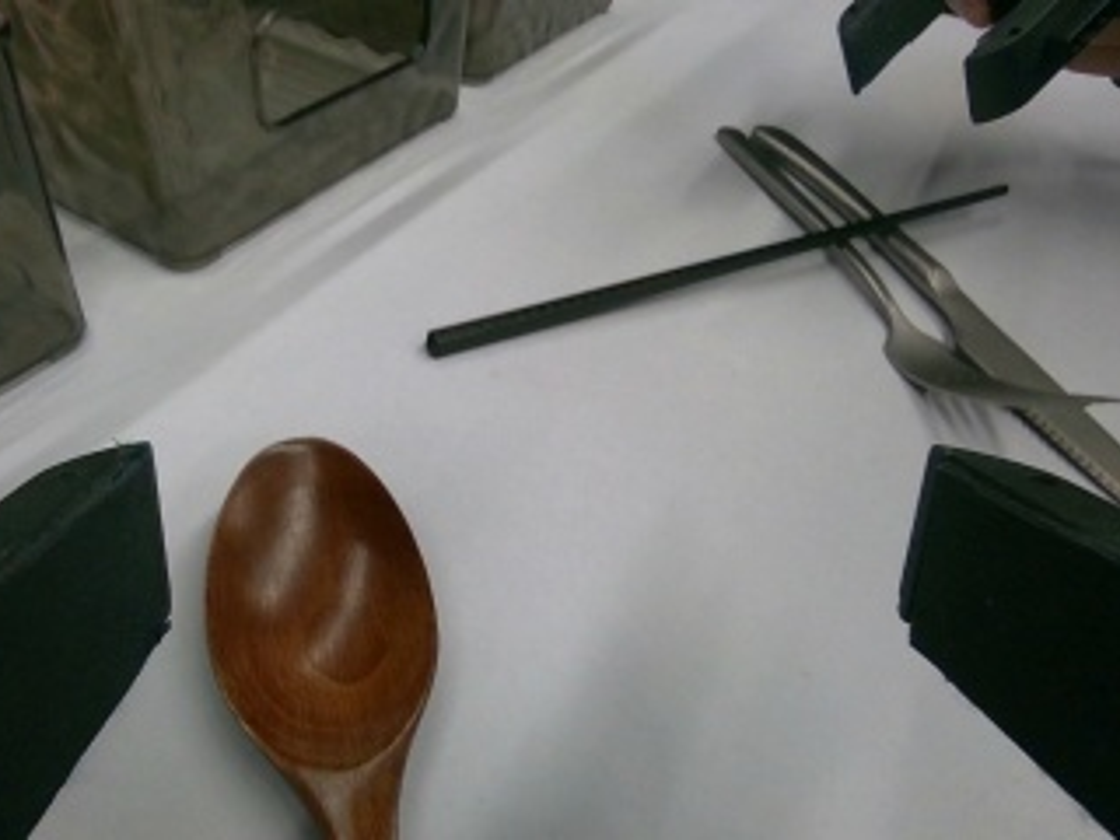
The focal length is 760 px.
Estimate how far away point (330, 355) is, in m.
0.207
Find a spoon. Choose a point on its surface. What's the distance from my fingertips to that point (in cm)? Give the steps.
Where the fingertips would meet: at (530, 471), depth ≈ 11.4 cm
Spoon: at (323, 638), depth ≈ 14.0 cm
Forward = object depth - fingertip depth = 14.0 - 11.4 = 2.6 cm
Right of the fingertips ≈ -3.6 cm
Down from the fingertips ≈ 3.3 cm
Distance = √(forward² + right² + down²) = √(2.6² + (-3.6)² + 3.3²) = 5.5 cm
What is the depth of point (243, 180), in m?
0.222
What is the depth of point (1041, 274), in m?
0.274
